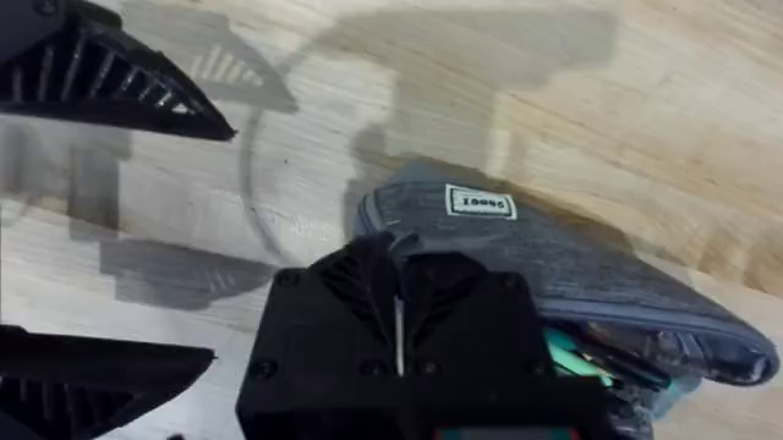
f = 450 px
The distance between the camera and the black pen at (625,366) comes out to 26.6 centimeters.
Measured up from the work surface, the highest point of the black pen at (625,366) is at 4.4 centimeters.
